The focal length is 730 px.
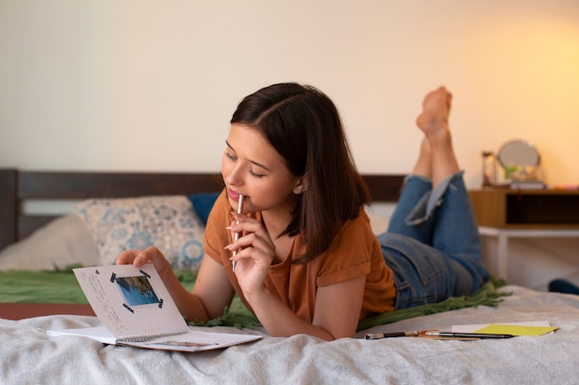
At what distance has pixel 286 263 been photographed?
4.72 feet

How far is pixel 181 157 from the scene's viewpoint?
10.5 feet

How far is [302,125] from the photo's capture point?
1315 mm

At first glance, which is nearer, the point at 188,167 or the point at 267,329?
the point at 267,329

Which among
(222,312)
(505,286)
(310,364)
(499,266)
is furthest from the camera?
(499,266)

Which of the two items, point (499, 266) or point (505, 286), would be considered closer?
point (505, 286)

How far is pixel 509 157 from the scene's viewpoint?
3406 mm

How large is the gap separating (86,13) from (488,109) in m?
1.87

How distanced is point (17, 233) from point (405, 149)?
5.71 ft

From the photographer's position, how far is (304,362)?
3.40ft

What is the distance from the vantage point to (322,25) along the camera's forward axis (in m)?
3.31

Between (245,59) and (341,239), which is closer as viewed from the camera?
(341,239)

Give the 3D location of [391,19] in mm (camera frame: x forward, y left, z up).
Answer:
(3350, -466, 793)

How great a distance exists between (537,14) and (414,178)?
1.45 meters

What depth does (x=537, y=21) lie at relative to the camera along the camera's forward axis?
11.4 ft

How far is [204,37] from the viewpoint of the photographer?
3.24 m

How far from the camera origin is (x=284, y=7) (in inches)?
130

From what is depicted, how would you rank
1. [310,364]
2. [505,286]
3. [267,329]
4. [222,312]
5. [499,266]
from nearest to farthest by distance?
[310,364]
[267,329]
[222,312]
[505,286]
[499,266]

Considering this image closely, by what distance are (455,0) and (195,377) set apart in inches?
110

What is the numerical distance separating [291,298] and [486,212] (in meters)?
1.86

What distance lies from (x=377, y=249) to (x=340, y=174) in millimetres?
258

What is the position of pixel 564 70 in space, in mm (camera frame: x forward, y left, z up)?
(3492, -1311, 582)

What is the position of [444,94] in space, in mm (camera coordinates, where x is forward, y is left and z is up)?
(2672, -566, 356)
